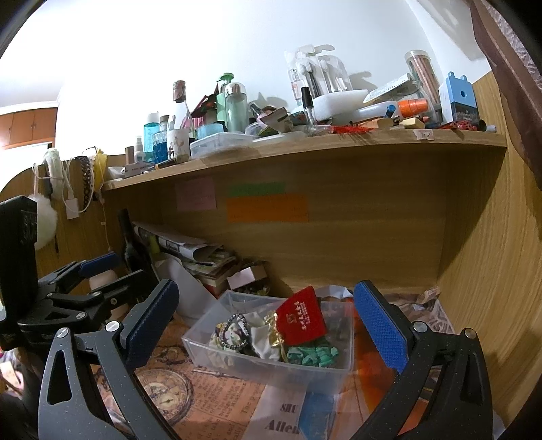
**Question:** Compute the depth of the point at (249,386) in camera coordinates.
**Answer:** about 25.5 cm

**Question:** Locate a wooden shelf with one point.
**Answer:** (305,146)

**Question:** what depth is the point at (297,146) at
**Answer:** about 20.9 cm

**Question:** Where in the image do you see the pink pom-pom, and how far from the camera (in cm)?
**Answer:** not in frame

